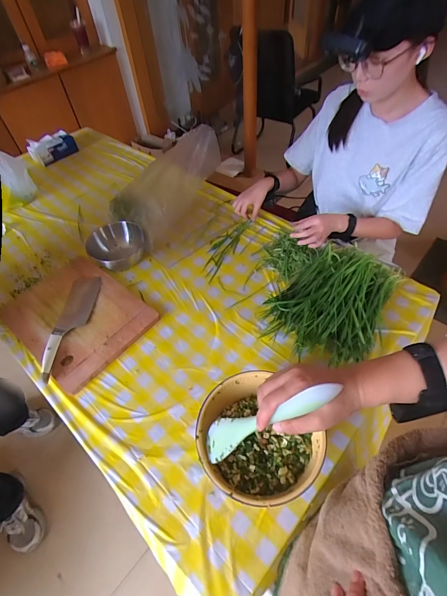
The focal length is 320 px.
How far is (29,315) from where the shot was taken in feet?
2.627

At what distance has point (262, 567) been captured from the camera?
0.502 meters

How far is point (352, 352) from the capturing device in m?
0.642

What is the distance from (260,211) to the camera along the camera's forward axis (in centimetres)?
101.7

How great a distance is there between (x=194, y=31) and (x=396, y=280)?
191.7 centimetres

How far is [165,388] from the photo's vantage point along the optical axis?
68.8 centimetres

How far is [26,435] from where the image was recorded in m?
1.305

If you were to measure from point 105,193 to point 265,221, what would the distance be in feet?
2.007

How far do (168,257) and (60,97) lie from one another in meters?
1.714

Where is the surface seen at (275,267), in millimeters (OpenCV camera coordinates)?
(139, -82, 866)

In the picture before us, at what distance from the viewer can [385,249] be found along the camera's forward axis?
40.36 inches

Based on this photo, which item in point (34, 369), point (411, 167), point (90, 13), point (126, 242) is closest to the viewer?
point (34, 369)

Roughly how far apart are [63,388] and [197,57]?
2068mm

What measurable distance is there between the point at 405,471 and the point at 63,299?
809 mm

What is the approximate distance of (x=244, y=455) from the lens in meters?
0.528

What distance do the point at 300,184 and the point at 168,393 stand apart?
0.817m

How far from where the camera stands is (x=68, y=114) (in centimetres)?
197.1

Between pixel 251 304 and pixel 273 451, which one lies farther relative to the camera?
pixel 251 304

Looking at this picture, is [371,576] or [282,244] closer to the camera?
[371,576]

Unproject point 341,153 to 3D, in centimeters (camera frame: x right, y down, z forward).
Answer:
(33.0, -40.5, 90.7)

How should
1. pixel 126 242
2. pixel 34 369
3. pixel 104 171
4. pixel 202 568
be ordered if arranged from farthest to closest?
pixel 104 171 → pixel 126 242 → pixel 34 369 → pixel 202 568

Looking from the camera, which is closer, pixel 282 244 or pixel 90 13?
pixel 282 244

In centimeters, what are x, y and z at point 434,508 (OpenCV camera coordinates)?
(17.2, 17.1, 26.3)
